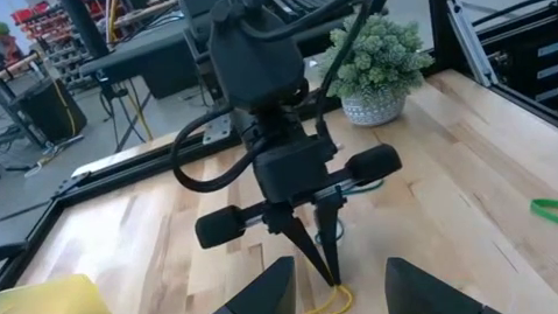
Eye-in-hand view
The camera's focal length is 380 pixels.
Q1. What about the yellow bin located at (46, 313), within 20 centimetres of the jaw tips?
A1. no

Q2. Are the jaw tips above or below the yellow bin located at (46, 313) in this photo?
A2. above

